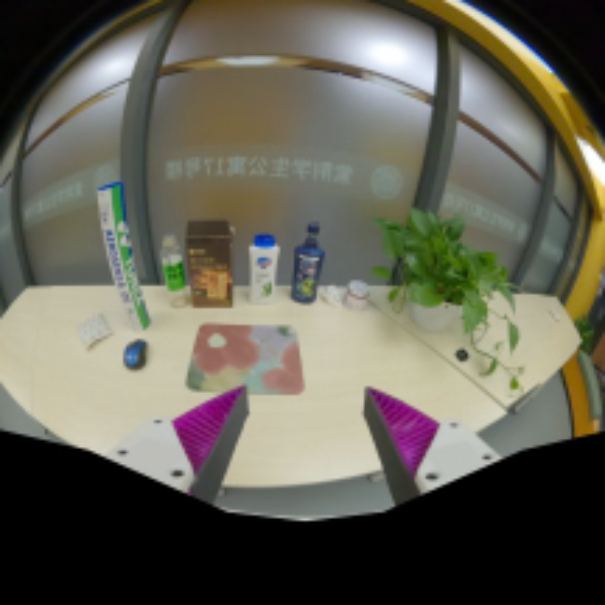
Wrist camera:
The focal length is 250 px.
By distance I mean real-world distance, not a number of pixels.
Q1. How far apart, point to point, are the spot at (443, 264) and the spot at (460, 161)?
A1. 0.499 m

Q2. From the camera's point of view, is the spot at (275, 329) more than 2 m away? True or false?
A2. false

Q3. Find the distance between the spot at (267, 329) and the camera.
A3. 0.631 m

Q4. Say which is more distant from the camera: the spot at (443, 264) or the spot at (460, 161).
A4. the spot at (460, 161)

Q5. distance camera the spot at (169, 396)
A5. 0.432 m

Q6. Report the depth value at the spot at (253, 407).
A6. 0.452 m

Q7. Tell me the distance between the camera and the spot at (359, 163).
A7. 0.677 m

